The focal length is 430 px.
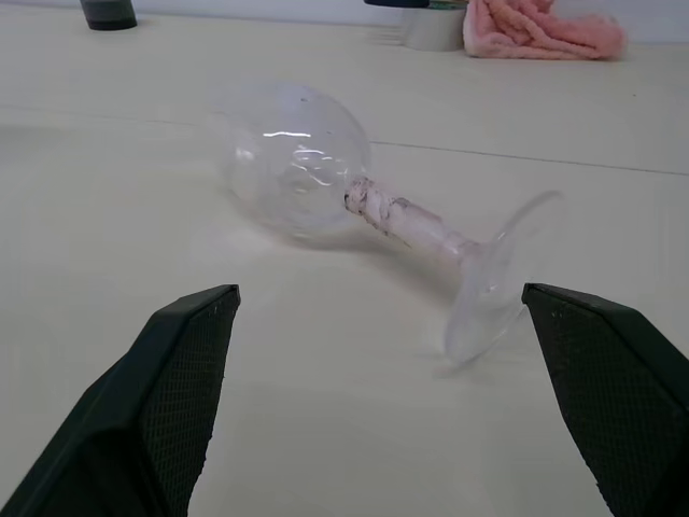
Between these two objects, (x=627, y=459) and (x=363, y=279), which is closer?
(x=627, y=459)

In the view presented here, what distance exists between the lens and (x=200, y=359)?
0.249 ft

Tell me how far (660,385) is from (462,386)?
0.297 feet

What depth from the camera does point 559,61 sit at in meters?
0.496

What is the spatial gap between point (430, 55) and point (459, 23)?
48mm

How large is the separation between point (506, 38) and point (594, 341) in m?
0.513

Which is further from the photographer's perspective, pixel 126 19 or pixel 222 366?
pixel 126 19

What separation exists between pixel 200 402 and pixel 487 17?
539mm

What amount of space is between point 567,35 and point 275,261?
47.5 cm

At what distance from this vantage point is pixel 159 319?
7.4 centimetres

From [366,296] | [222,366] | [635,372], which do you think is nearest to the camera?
[635,372]

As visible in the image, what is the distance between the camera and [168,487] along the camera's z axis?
6.4cm

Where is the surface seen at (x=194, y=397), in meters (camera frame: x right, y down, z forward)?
(-0.024, 0.024, 0.072)

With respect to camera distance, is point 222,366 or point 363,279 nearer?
point 222,366

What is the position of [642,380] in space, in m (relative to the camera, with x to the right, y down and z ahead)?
(0.046, 0.019, 0.064)

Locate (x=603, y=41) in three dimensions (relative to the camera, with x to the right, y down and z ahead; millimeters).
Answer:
(301, -246, 476)

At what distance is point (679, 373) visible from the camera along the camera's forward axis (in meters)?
0.062

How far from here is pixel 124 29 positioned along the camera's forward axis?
22.60 inches

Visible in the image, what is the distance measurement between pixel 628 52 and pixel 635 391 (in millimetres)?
643

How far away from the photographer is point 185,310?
0.252ft

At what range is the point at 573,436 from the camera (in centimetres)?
8.2

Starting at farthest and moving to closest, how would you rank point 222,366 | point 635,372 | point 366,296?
point 366,296
point 222,366
point 635,372

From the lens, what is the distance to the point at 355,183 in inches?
8.59
